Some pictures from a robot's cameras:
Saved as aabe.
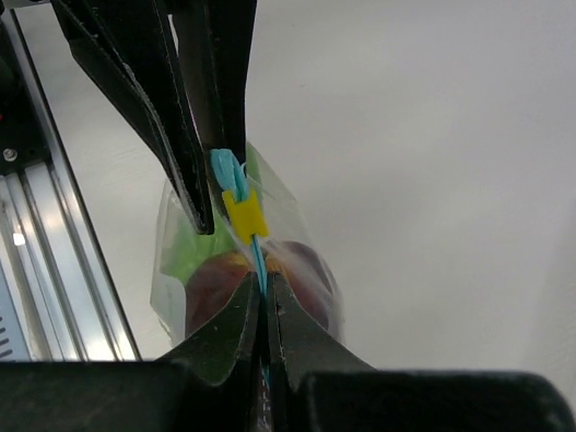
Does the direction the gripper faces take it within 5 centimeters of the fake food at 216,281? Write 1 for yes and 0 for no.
1

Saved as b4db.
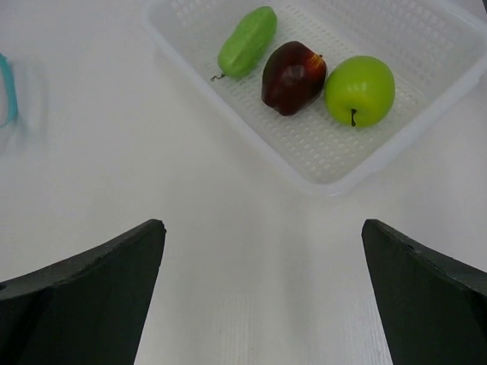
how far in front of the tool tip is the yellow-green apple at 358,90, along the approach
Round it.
Roughly 23 centimeters ahead of the tips.

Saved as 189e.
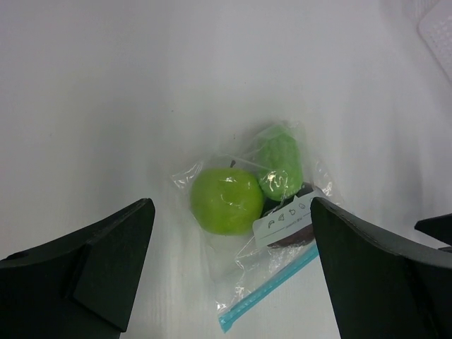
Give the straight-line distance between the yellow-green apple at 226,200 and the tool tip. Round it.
That's about 12 centimeters.

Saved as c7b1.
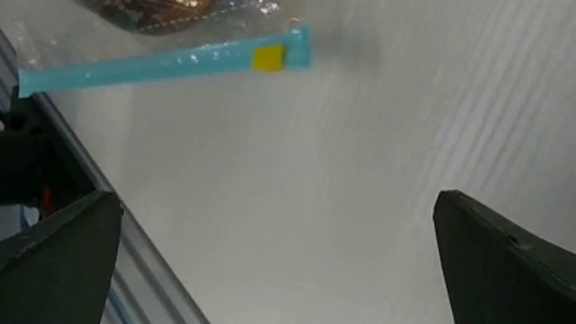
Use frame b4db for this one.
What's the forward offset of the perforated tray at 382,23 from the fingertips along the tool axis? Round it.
Roughly 35 centimeters.

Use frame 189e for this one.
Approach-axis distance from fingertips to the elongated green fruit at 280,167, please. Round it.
About 11 centimeters.

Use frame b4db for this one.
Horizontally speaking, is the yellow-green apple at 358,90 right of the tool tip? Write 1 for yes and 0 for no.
1

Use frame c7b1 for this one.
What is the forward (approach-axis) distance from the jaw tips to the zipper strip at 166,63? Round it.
Looks like 11 centimeters.

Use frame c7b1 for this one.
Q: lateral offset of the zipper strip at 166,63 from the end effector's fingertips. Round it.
5 centimeters left.

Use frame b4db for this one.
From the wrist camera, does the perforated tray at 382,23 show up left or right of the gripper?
Confirmed: right.

